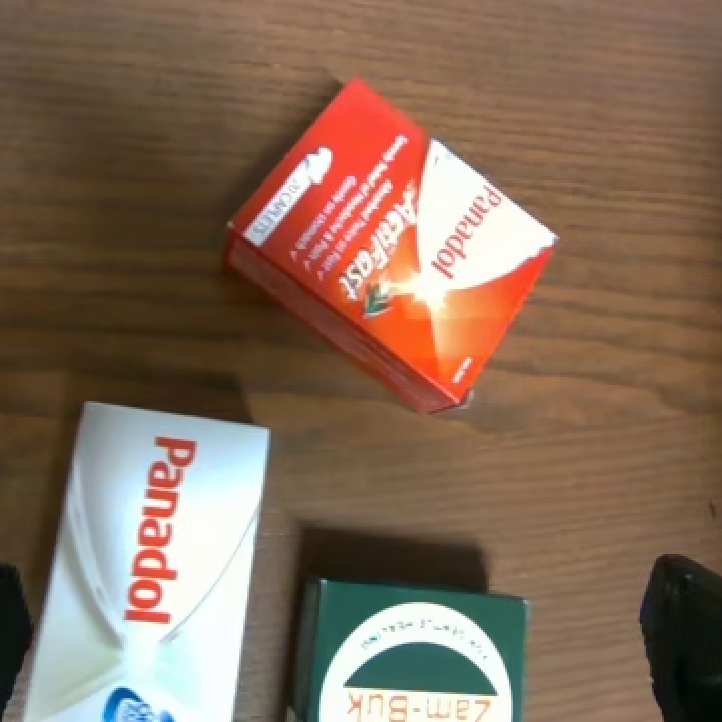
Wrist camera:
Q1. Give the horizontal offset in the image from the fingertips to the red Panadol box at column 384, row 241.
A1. right by 20mm

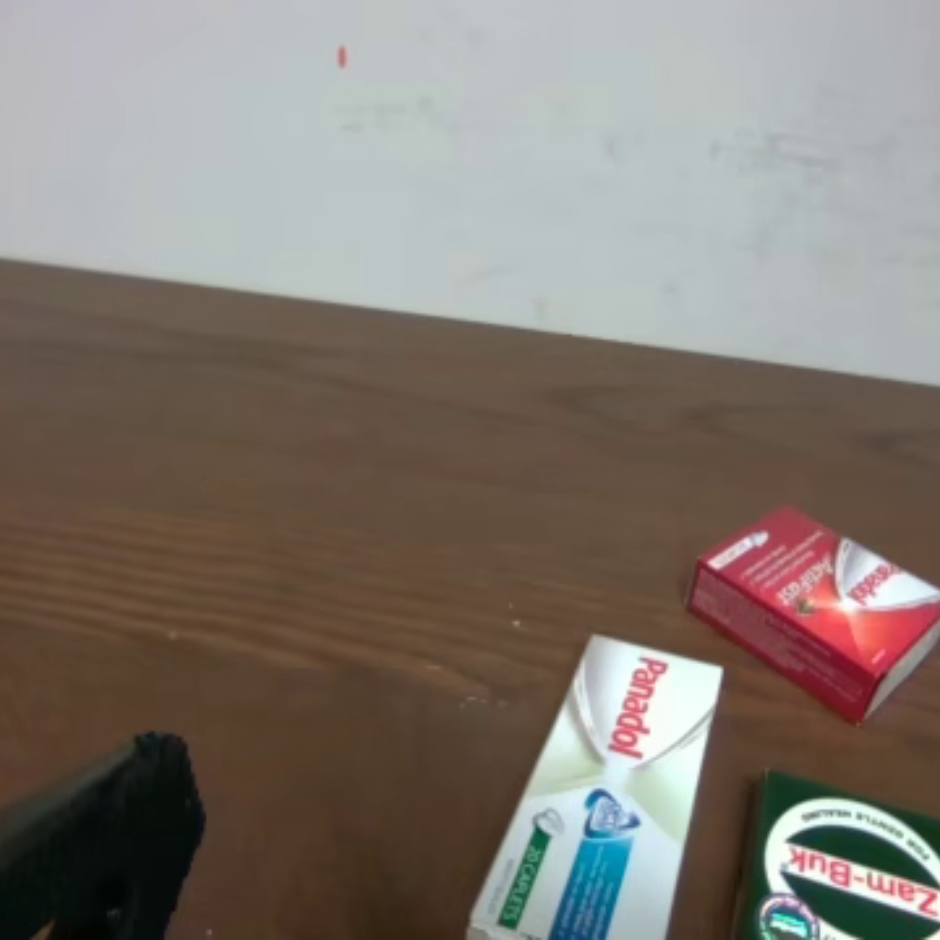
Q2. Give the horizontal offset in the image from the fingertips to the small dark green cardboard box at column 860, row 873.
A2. right by 83mm

